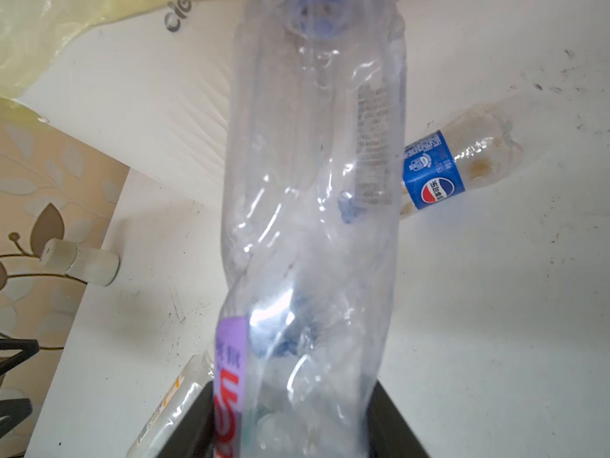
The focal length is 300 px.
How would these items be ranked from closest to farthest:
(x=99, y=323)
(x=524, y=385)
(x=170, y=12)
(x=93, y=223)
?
(x=170, y=12)
(x=524, y=385)
(x=99, y=323)
(x=93, y=223)

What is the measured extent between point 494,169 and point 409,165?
68mm

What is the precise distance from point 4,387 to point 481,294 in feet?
2.656

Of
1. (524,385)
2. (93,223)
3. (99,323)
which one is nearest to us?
(524,385)

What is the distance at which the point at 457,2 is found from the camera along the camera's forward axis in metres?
0.379

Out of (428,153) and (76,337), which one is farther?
(76,337)

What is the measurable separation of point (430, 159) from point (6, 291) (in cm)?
77.2

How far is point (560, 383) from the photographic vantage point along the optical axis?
21.0cm

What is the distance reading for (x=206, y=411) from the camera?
7.7 cm

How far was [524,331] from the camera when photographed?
0.230 meters

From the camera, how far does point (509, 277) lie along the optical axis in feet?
0.807

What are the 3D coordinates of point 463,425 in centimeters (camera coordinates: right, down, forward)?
(11.8, 13.7, 22.6)

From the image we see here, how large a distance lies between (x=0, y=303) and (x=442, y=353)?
2.502ft

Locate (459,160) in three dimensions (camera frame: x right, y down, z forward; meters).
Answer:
(0.125, -0.052, 0.247)

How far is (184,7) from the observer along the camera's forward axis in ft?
0.658

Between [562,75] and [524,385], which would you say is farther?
[562,75]

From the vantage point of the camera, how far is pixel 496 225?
0.869ft

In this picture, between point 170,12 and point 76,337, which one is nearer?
point 170,12

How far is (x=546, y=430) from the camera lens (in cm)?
20.5

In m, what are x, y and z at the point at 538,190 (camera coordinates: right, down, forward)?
(0.195, -0.030, 0.258)

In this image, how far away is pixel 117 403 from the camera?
1.407 ft

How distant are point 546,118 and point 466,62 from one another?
0.110 meters

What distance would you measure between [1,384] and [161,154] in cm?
62.2
